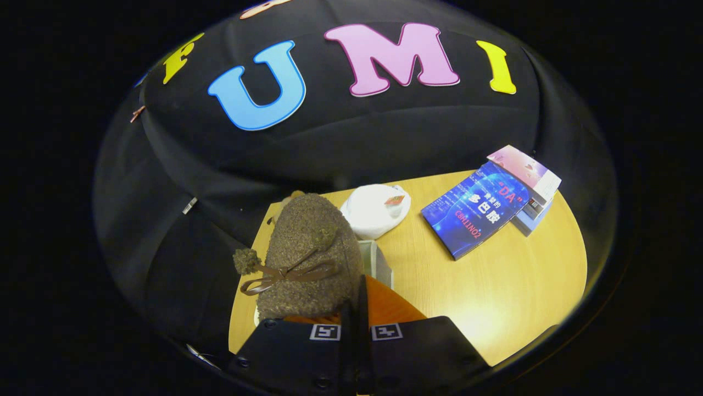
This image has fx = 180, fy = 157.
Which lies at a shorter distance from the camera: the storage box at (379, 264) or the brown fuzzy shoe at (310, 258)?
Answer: Going with the brown fuzzy shoe.
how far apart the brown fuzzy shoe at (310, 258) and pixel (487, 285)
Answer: Best guess: 0.394 m.
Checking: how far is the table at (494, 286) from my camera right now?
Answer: The table at (494, 286) sits about 0.270 m away.
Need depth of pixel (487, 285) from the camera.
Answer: 0.278 m or so.
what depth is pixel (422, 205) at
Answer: Estimated at 0.511 m.
